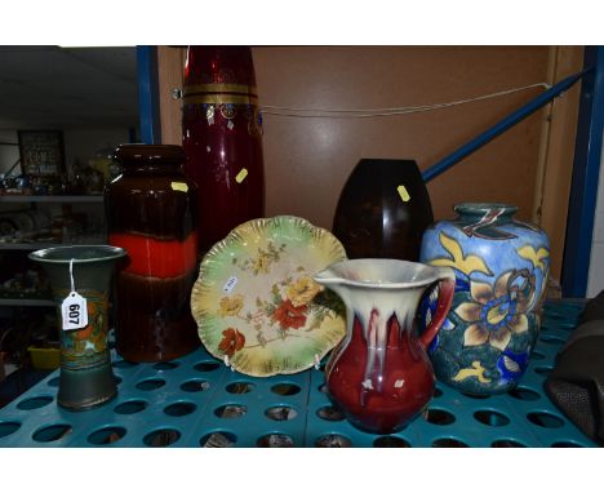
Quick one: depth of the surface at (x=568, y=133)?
1130 mm.

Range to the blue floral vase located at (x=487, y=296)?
705 mm.

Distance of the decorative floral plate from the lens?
825 mm.

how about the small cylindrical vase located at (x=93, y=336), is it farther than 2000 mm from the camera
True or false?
False.

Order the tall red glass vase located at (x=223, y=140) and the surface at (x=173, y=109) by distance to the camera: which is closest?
The tall red glass vase located at (x=223, y=140).

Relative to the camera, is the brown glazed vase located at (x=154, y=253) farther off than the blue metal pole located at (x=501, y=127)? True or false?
False.

